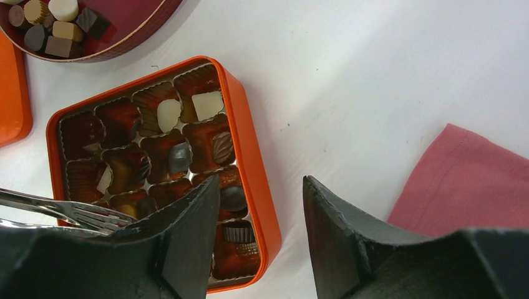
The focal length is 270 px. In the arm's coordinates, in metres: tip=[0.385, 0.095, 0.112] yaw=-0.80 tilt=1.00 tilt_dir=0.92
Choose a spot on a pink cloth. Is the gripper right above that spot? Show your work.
Pink cloth: at (465, 191)
Where the gripper would land: (286, 178)
Gap right in the image ~ 0.142 m
Gap up in the image ~ -0.009 m
Image right, in the arm's axes = (cos(yaw), sin(yaw)) = (cos(-0.80), sin(-0.80)) = (0.697, -0.717)
Image up, in the arm's axes = (-sin(yaw), cos(yaw)) = (0.717, 0.697)
Move = gap right * image right + gap up * image up = 0.142 * (0.697, -0.717) + (-0.009) * (0.717, 0.697) = (0.093, -0.108) m
New position = tip + move = (0.385, 0.095) + (0.093, -0.108) = (0.478, -0.013) m
Length of the move = sqrt(0.093**2 + (-0.108)**2) = 0.143 m
Lined up (within 0.02 m)? 0.143 >= 0.02, so no
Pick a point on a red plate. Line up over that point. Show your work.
Red plate: at (136, 17)
Where the gripper would land: (286, 178)
Gap right in the image ~ -0.168 m
Gap up in the image ~ 0.180 m
Image right, in the arm's axes = (cos(yaw), sin(yaw)) = (cos(-0.80), sin(-0.80)) = (0.697, -0.717)
Image up, in the arm's axes = (-sin(yaw), cos(yaw)) = (0.717, 0.697)
Move = gap right * image right + gap up * image up = -0.168 * (0.697, -0.717) + 0.180 * (0.717, 0.697) = (0.012, 0.246) m
New position = tip + move = (0.385, 0.095) + (0.012, 0.246) = (0.397, 0.341) m
Length of the move = sqrt(0.012**2 + 0.246**2) = 0.246 m
Lined up already (within 0.02 m)? 0.246 >= 0.02, so no
